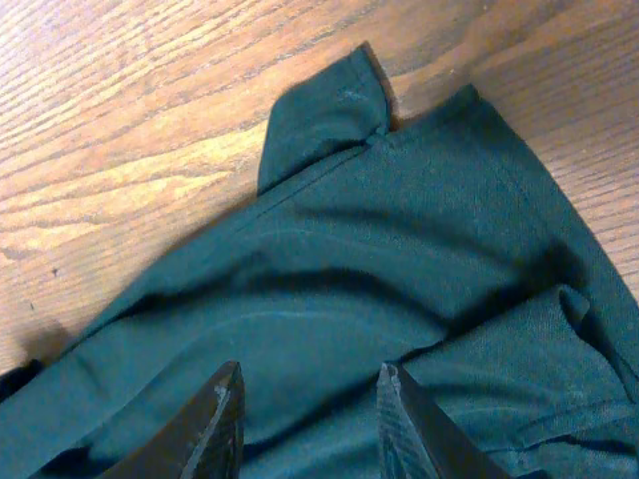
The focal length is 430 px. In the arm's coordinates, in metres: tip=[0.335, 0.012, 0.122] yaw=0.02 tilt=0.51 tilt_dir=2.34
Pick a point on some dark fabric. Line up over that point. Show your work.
Dark fabric: at (409, 254)
Where the gripper would land: (405, 292)
Error right in the image ≈ 0.002 m
Error up in the image ≈ 0.019 m
Image right, in the arm's axes = (cos(yaw), sin(yaw)) = (cos(0.02), sin(0.02)) = (1.000, 0.020)
Image up, in the arm's axes = (-sin(yaw), cos(yaw)) = (-0.020, 1.000)
Move = error right × image right + error up × image up = 0.002 × (1.000, 0.020) + 0.019 × (-0.020, 1.000) = (0.002, 0.019) m
Goal = tip + move = (0.335, 0.012) + (0.002, 0.019) = (0.337, 0.031) m
Distance to move = √(0.002² + 0.019²) = 0.019 m
Lined up already (within 0.02 m)? 0.019 < 0.02, so yes
